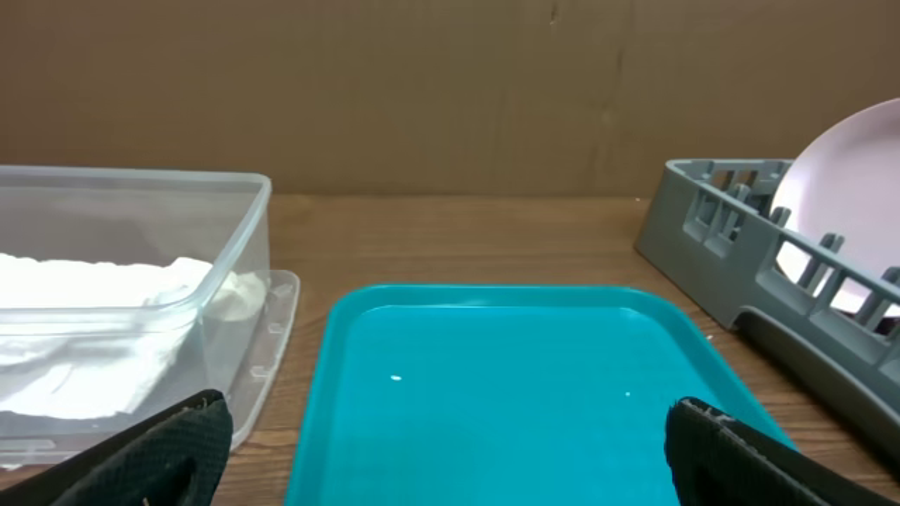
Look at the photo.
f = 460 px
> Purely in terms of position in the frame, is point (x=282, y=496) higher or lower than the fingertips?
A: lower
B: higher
A
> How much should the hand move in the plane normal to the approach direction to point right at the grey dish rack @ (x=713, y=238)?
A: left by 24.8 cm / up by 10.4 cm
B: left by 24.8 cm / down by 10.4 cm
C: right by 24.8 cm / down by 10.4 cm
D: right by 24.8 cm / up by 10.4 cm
C
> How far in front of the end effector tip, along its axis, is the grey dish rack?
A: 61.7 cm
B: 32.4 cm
B
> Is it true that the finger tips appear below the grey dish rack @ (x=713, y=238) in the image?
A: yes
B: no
A
